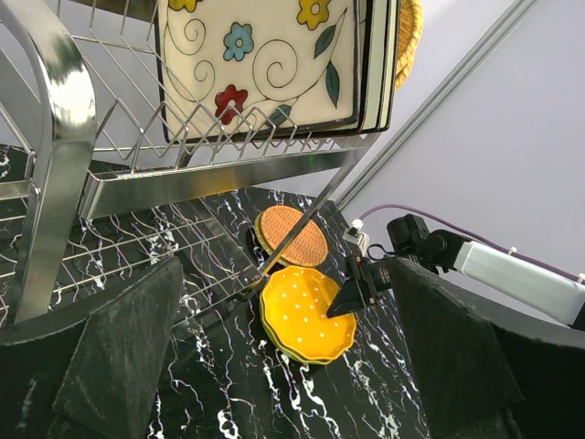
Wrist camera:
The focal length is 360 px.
> How far forward must the end effector still travel before its fingertips draw level with the dish rack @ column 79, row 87 in cm?
6.2 centimetres
> Is the target, the dish rack, left or right of where the fingers are?
Left
> In this wrist-cam shot, is the cream floral plate @ column 281, row 61 on the left or the right side of the fingers?
Left
> Approach-axis distance from fingertips to the cream floral plate @ column 281, row 61, please. [cm]
23.5 centimetres
